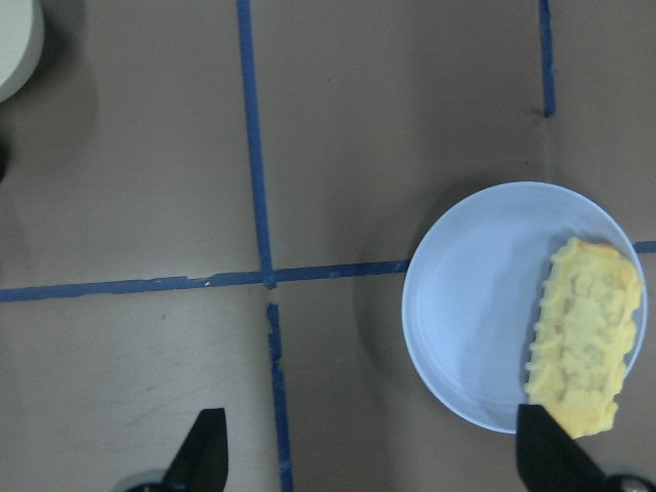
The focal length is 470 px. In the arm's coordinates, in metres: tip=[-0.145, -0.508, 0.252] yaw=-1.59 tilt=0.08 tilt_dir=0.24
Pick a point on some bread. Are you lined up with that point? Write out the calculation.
Bread: at (583, 333)
Spot straight below the gripper: (351, 305)
Gap right in the image: about 0.183 m
Gap up in the image: about -0.018 m
Image right, in the arm's axes = (cos(yaw), sin(yaw)) = (cos(-1.59), sin(-1.59)) = (-0.019, -1.000)
Image up, in the arm's axes = (-sin(yaw), cos(yaw)) = (1.000, -0.019)
Move = gap right * image right + gap up * image up = 0.183 * (-0.019, -1.000) + (-0.018) * (1.000, -0.019) = (-0.021, -0.183) m
Target = tip + move = (-0.145, -0.508) + (-0.021, -0.183) = (-0.166, -0.691) m
Distance to move = sqrt((-0.021)^2 + (-0.183)^2) = 0.184 m
Lined up (within 0.02 m)? 0.184 >= 0.02, so no
